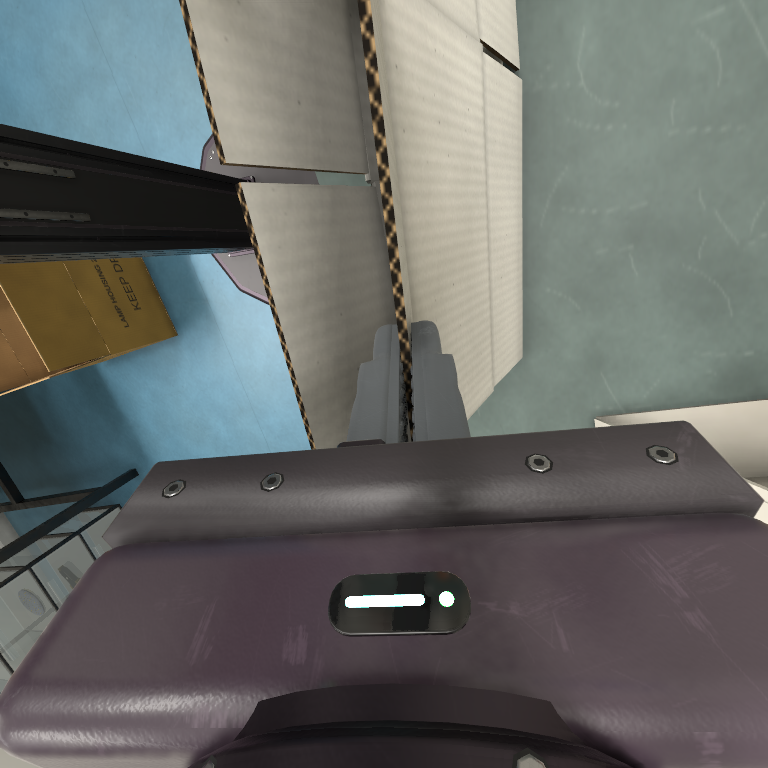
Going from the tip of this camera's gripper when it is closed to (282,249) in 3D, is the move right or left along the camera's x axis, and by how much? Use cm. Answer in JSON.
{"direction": "left", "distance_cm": 5.1}

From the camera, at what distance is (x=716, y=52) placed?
0.947ft

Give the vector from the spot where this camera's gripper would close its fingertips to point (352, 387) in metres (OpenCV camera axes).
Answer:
(-0.026, 0.019, 0.028)

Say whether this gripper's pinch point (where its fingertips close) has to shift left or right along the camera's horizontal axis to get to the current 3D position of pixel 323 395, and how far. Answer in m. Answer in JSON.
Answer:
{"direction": "left", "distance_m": 0.038}

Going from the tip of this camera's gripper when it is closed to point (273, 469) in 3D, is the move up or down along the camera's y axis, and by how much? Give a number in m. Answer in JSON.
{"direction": "down", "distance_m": 0.035}

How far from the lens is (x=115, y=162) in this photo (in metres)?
0.638

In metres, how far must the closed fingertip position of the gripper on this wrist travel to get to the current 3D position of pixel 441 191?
0.119

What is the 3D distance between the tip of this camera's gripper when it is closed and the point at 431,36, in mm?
171

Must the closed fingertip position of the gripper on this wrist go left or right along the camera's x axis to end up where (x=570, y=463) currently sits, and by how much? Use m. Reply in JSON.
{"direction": "right", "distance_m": 0.023}

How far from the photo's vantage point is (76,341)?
119.0cm

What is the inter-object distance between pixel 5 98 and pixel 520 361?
2098 millimetres

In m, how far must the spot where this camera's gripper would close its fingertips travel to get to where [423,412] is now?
0.061

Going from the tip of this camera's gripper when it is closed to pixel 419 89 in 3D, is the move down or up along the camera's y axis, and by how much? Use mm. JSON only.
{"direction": "up", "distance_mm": 135}

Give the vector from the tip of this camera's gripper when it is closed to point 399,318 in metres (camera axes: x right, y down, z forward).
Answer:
(-0.005, -0.005, -0.034)

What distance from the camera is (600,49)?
307 mm

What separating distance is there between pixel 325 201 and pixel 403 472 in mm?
143

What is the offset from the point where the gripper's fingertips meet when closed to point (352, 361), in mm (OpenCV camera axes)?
(-26, 6, 27)

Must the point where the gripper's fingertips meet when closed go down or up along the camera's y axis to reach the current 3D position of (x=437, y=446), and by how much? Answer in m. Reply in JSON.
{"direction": "down", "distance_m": 0.030}

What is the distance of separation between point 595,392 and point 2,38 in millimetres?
2169

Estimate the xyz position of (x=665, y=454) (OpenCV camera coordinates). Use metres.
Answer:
(0.049, 0.012, 0.066)
